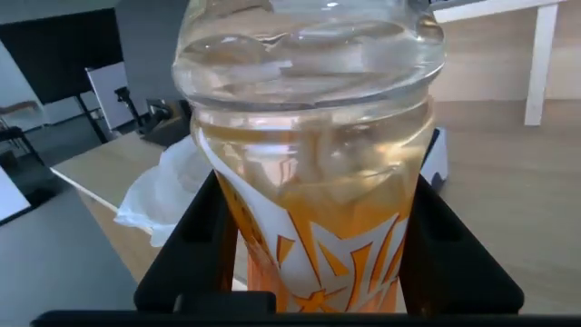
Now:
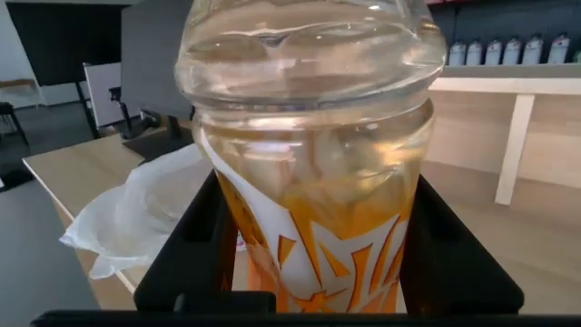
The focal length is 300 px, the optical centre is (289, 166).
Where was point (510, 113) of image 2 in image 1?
[529, 34]
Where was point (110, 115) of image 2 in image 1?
[119, 118]
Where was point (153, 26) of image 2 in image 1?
[152, 14]
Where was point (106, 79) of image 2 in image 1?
[111, 81]
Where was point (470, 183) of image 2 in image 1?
[495, 113]
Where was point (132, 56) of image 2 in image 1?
[134, 55]
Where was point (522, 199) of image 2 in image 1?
[553, 119]
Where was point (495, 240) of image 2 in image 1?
[531, 156]
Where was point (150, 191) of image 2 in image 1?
[182, 169]
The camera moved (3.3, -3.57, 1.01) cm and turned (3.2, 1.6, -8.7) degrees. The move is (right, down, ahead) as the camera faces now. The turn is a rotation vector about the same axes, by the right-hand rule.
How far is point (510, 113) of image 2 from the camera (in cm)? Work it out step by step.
Same point in image 1: (529, 34)
Lens distortion: small
Corrected for the turn = (529, 34) rotated by (-3.2, -1.6, 8.7) degrees = (526, 91)
Parallax in y = 91 - 113 = -22 px
Pixels from centre = 91 - 166 = -75 px
Depth = (focal length * move down - pixels from centre * move ahead) / parallax = (300 * (-3.57) - (-75) * 1.01) / (-22) = (-1071 - (-75.75)) / (-22) = -995.25 / (-22) = 45.2 cm
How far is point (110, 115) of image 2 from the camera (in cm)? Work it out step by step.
Same point in image 1: (119, 118)
Lens distortion: small
Corrected for the turn = (119, 118) rotated by (-3.2, -1.6, 8.7) degrees = (118, 108)
Parallax in x = 118 - 110 = 8 px, too small to triangulate
Depth ~ 129.6 cm
